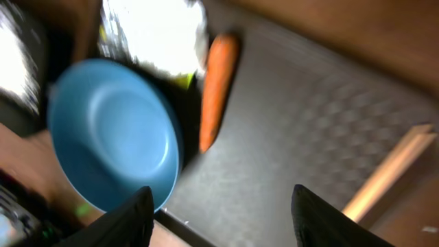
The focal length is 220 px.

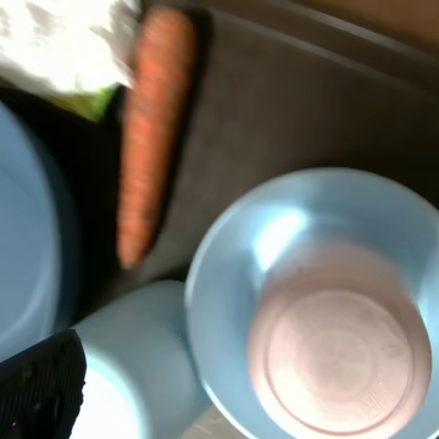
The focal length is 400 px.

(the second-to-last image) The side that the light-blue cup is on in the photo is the left.
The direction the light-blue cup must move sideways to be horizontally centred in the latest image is left.
